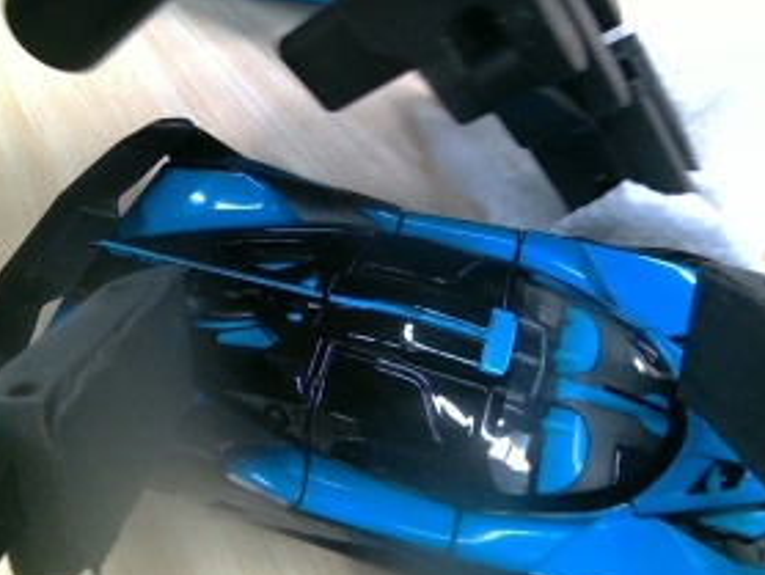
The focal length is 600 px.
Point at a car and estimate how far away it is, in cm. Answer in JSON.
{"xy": [438, 416], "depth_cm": 9.1}
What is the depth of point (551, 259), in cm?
11.5
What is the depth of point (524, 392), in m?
0.094
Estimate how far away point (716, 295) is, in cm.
8.1
